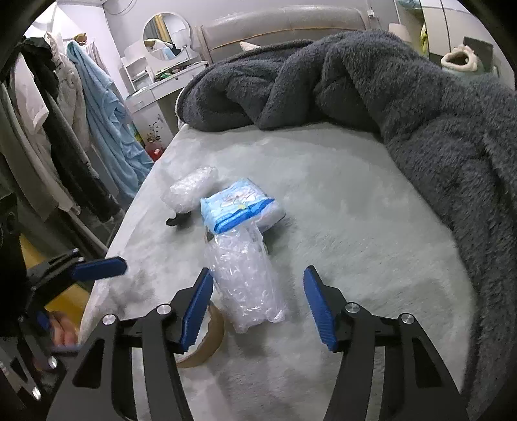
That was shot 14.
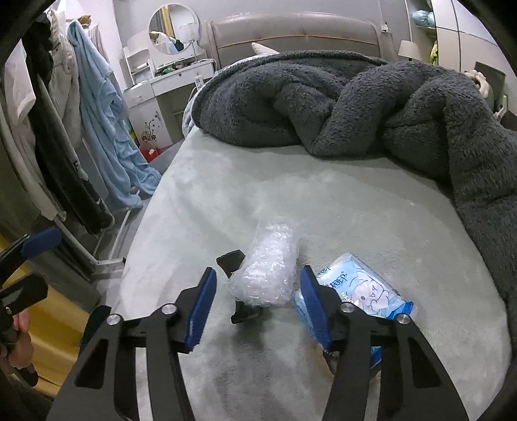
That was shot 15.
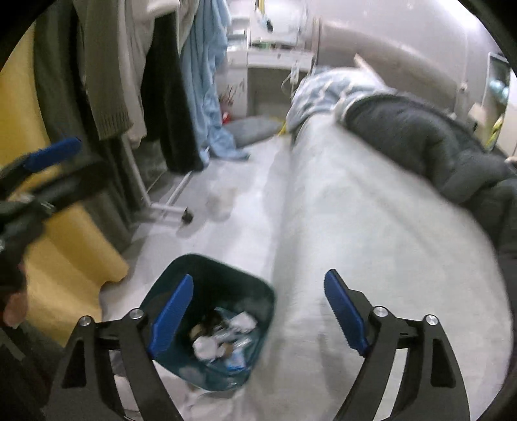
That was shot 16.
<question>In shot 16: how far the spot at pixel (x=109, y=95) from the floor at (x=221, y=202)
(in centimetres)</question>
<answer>About 67.0 cm apart.</answer>
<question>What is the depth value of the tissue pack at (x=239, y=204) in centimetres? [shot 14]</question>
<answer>The camera is 15.6 cm from the tissue pack at (x=239, y=204).</answer>
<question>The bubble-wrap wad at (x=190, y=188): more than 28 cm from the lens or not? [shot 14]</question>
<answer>Nope</answer>
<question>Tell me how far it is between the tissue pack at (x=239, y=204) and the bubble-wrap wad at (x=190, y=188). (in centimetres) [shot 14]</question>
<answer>Roughly 6.2 cm in a straight line.</answer>
